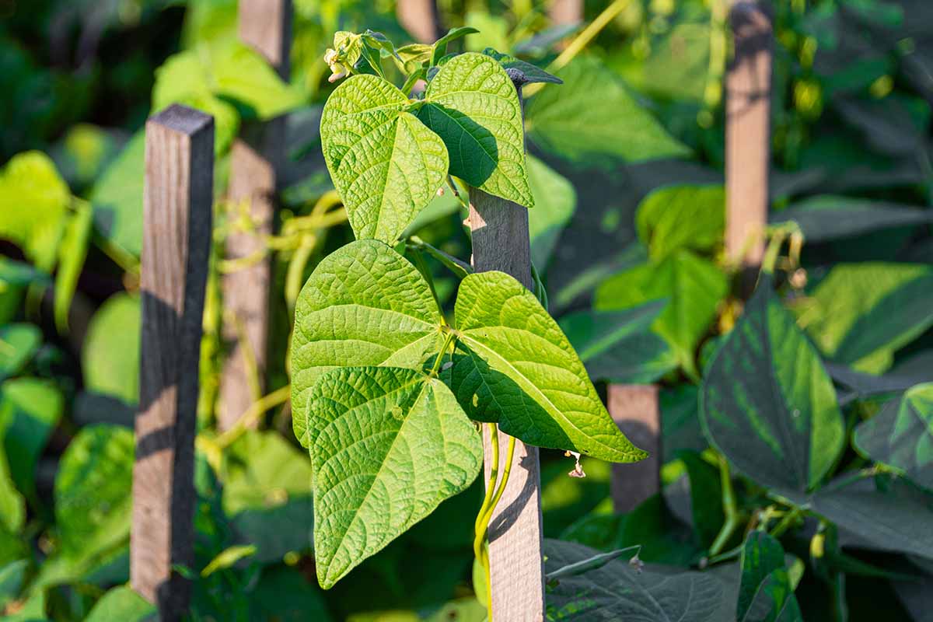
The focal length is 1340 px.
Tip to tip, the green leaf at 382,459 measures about 13.1 centimeters.
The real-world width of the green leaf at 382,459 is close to 9.2 centimeters.
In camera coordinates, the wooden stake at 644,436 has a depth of 110.0 centimeters.
